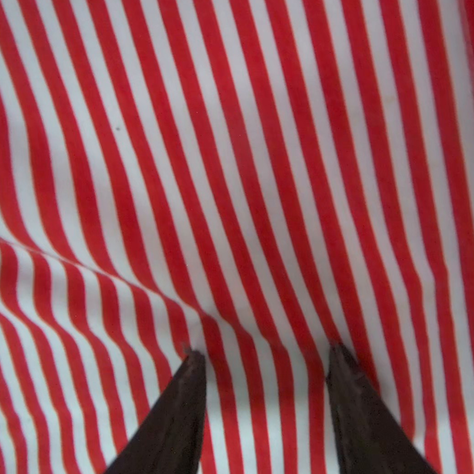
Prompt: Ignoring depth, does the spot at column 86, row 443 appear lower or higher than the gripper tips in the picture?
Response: In the picture, the spot at column 86, row 443 appears lower than the gripper tips.

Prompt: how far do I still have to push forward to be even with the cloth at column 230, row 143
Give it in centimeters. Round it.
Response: 2 centimeters in the pointing direction.

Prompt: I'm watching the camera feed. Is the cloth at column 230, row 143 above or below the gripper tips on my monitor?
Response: In the image, the cloth at column 230, row 143 is above the gripper tips.

